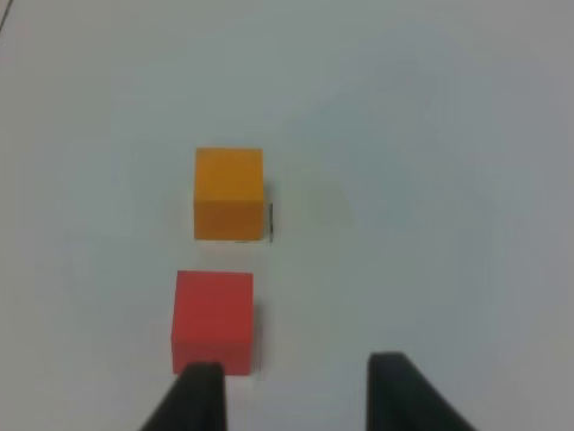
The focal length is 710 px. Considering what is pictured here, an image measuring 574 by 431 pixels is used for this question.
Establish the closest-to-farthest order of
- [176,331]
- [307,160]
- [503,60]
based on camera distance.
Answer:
[176,331], [307,160], [503,60]

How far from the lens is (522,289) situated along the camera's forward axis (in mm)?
428

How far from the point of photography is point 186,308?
14.19 inches

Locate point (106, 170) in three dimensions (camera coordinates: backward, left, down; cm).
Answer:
(-46.0, 11.7, -2.9)

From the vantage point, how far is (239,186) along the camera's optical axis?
0.41m

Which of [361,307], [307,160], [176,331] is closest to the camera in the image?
[176,331]

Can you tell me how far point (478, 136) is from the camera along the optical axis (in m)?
0.51

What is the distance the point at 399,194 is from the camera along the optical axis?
0.47 metres

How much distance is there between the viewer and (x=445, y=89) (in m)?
0.54

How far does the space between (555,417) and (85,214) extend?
0.29 metres

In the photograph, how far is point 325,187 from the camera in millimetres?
466

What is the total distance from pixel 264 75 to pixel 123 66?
104mm

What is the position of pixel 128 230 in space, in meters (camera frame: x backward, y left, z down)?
(-0.432, 0.096, 0.009)

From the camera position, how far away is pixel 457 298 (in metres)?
0.42

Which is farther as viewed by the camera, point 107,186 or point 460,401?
point 107,186

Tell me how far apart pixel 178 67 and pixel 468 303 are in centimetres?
26.8

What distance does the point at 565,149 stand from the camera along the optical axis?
505 millimetres

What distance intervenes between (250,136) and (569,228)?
0.21 m

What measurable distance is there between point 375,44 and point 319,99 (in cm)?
8.0

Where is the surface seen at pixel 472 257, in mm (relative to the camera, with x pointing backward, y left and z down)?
(-440, -112, 26)

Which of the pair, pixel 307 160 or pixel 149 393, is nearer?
pixel 149 393

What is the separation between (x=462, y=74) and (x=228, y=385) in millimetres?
307

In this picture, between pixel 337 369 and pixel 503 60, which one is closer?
pixel 337 369
